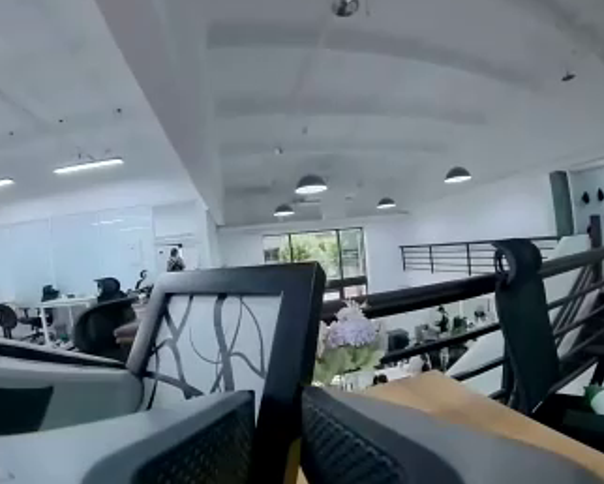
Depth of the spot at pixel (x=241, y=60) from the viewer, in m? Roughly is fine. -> About 3.3 metres.
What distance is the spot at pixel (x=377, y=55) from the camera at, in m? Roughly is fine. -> About 3.4 metres.
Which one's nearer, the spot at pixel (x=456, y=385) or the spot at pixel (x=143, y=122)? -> The spot at pixel (x=456, y=385).
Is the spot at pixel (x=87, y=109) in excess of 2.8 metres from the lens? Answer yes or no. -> Yes.
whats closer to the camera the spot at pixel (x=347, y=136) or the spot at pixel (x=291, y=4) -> The spot at pixel (x=291, y=4).
